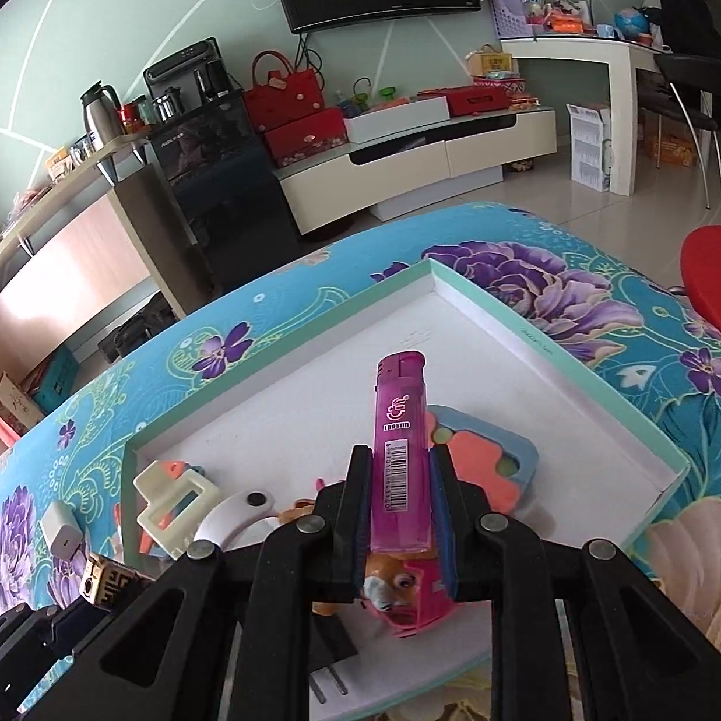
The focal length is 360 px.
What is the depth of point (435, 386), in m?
0.223
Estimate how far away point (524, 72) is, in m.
1.335
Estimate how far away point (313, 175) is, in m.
1.085
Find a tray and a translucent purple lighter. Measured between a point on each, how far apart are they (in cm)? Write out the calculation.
Tray: pixel (282, 419), depth ≈ 23.4 cm
Translucent purple lighter: pixel (402, 461), depth ≈ 11.7 cm
Difference across the image ≈ 8.0 cm
Depth difference = 23.4 - 11.7 = 11.7 cm
Straight-line distance = √(difference across the image² + depth difference²) = √(8.0² + 11.7²) = 14.2 cm
